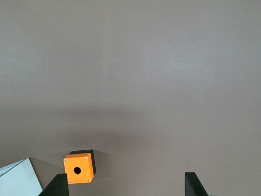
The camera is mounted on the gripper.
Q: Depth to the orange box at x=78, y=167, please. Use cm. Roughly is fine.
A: 58 cm.
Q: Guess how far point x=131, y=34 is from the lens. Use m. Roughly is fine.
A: 0.59 m.
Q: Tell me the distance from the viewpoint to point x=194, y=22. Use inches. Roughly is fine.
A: 22 in.
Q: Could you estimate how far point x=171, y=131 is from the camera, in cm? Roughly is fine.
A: 60 cm.
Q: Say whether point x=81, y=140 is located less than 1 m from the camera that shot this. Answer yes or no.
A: Yes.
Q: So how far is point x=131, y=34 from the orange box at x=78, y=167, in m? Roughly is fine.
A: 0.42 m.
